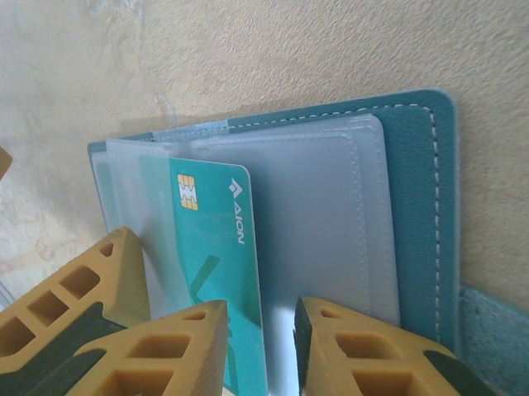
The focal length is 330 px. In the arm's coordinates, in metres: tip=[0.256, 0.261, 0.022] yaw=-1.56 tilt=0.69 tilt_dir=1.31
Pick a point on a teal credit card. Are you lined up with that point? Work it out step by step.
Teal credit card: at (212, 193)
Spot straight below the gripper: (280, 300)
Offset right in the image ≈ -0.021 m
Offset up in the image ≈ 0.032 m
Image right, in the arm's axes = (cos(yaw), sin(yaw)) = (cos(-1.56), sin(-1.56)) = (0.011, -1.000)
Image up, in the arm's axes = (-sin(yaw), cos(yaw)) = (1.000, 0.011)
Move = offset right × image right + offset up × image up = -0.021 × (0.011, -1.000) + 0.032 × (1.000, 0.011) = (0.032, 0.021) m
New position = tip + move = (0.256, 0.261) + (0.032, 0.021) = (0.288, 0.282) m
Distance to move = √(0.032² + 0.021²) = 0.038 m
Lined up (within 0.02 m)? 0.038 ≥ 0.02, so no
